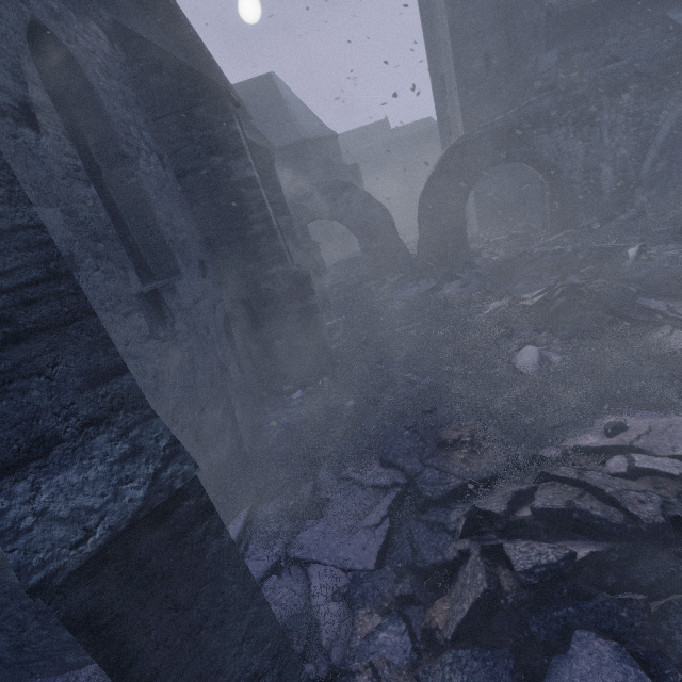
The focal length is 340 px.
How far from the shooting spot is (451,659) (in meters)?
1.95

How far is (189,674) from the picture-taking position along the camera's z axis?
153 cm

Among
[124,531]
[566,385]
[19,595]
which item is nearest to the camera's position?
[124,531]

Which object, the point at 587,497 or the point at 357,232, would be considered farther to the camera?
the point at 357,232

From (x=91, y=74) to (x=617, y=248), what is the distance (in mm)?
9959

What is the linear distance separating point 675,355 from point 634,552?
121 inches

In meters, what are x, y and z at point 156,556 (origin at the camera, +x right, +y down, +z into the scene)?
(-0.78, 0.91, 1.44)

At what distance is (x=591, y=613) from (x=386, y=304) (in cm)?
781

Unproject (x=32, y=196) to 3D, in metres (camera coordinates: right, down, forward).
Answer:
(-2.39, -1.12, 2.64)

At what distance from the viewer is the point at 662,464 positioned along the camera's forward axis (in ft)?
8.41

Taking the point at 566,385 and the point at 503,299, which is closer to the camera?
the point at 566,385

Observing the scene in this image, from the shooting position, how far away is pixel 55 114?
315cm

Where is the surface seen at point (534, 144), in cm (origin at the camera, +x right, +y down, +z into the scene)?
(578, -587, 1019)

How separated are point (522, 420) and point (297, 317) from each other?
4043 mm

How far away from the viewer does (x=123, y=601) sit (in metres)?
1.35

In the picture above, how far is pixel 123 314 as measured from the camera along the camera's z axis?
3.28 meters

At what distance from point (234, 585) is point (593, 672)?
179 centimetres

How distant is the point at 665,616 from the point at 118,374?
292cm

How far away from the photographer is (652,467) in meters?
2.54

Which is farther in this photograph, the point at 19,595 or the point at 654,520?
the point at 19,595

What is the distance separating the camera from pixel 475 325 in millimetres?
6570

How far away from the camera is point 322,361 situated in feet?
21.7

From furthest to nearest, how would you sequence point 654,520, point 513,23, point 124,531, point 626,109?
point 513,23 > point 626,109 > point 654,520 > point 124,531
